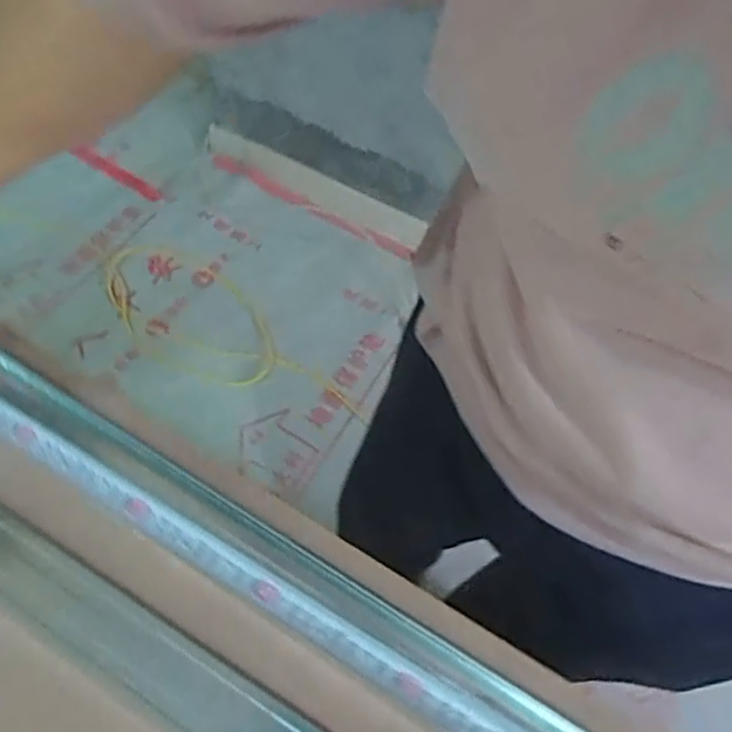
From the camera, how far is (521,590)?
0.94m

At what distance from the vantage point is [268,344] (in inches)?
56.90

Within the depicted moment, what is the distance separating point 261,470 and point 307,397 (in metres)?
0.20

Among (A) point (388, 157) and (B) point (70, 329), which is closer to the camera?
(B) point (70, 329)

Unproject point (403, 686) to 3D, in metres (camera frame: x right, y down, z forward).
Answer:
(0.017, 0.189, 0.414)

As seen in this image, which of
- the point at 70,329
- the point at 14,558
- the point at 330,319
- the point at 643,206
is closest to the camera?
the point at 643,206

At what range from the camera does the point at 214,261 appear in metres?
1.52

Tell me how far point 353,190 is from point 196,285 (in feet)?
1.41

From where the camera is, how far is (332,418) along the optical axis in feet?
4.50

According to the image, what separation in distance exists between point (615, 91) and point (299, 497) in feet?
3.61

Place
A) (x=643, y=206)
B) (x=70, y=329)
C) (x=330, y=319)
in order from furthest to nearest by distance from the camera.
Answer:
(x=330, y=319), (x=70, y=329), (x=643, y=206)

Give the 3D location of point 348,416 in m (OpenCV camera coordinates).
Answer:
(-0.050, 0.099, 1.378)

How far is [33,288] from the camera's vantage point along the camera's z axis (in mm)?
1366

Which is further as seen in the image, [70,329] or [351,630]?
[70,329]

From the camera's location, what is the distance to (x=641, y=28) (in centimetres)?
20.0

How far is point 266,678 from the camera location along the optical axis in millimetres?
417

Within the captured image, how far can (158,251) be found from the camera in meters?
1.48

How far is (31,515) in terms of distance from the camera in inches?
17.07

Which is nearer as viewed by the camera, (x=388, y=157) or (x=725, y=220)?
(x=725, y=220)

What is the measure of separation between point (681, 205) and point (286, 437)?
114.8 cm

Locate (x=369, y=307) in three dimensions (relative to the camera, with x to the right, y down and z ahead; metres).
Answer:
(-0.008, -0.135, 1.525)

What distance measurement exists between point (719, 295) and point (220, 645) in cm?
34.4

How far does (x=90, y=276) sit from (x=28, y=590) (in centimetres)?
116.0
